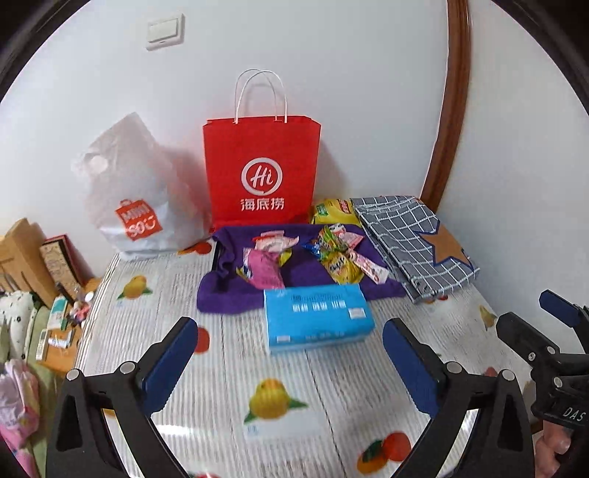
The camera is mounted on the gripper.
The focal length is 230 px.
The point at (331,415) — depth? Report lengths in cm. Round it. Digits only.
24
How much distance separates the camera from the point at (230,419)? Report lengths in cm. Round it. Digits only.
23
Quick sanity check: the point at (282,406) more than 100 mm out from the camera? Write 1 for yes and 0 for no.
1
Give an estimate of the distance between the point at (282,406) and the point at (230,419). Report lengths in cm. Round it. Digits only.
7
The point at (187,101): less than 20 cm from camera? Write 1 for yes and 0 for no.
0
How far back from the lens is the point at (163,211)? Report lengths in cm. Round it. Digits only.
40
